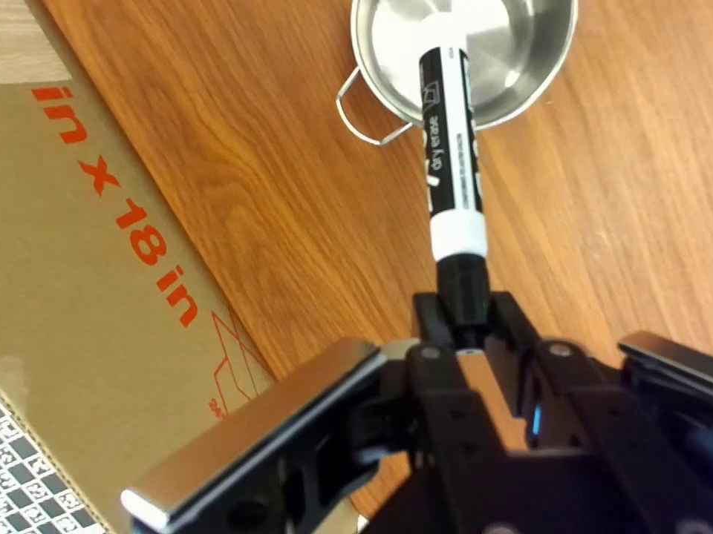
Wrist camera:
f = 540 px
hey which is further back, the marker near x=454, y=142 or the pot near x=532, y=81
pot
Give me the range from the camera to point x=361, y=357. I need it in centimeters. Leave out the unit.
12.3
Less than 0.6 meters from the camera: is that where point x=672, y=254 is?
yes
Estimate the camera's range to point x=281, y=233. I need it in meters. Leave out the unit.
0.355
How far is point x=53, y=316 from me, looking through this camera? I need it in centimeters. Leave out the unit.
24.9
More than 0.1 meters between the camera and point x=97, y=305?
yes
